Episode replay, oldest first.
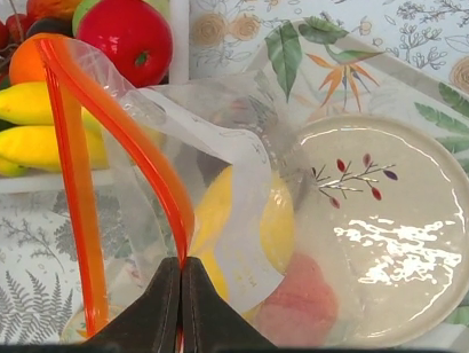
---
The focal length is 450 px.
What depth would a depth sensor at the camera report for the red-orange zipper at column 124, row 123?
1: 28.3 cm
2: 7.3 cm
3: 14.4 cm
3: 14.4 cm
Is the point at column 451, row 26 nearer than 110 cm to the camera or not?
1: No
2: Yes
2: Yes
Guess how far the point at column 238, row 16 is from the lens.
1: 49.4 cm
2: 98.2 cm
1: 49.4 cm
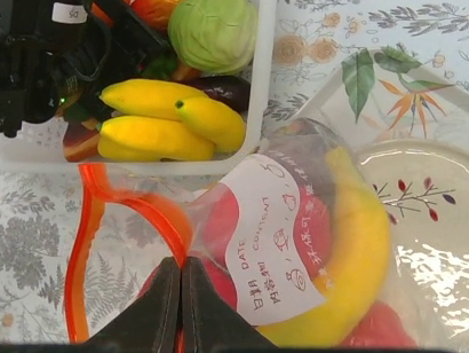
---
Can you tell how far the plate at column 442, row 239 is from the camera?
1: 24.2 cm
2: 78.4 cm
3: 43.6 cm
3: 43.6 cm
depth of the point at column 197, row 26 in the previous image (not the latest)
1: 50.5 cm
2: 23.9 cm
1: 50.5 cm
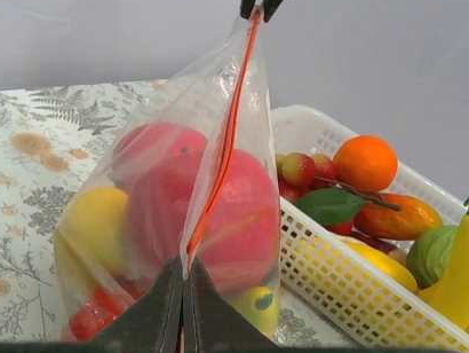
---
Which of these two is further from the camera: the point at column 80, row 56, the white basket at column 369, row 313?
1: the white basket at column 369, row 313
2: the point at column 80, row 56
2: the point at column 80, row 56
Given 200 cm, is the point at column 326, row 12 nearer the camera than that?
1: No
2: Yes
2: Yes
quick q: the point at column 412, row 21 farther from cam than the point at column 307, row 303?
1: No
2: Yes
2: Yes
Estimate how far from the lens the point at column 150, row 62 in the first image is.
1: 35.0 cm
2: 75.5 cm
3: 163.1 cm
1: 35.0 cm
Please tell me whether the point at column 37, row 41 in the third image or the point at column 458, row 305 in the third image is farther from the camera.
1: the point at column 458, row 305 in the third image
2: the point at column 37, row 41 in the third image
2: the point at column 37, row 41 in the third image
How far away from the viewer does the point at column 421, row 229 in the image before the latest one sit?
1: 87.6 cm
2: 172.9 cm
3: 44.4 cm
3: 44.4 cm
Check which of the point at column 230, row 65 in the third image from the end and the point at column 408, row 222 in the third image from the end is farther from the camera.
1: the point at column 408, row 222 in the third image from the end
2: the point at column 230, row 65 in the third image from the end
2: the point at column 230, row 65 in the third image from the end
